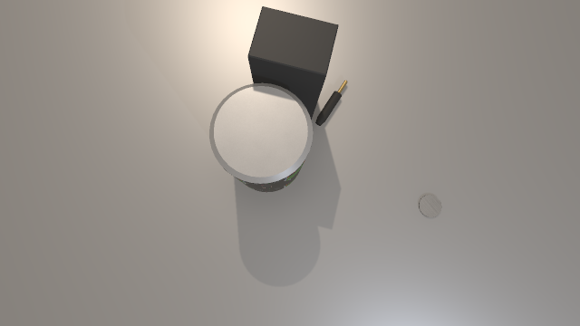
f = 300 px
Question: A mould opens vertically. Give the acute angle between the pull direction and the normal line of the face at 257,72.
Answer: 90°.

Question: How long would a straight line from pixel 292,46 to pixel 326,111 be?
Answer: 5 in.

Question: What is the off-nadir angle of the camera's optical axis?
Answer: 9°.

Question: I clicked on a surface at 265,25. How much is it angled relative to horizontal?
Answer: 0°.

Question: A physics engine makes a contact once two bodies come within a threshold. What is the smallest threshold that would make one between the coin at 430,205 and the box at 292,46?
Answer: 6 in.

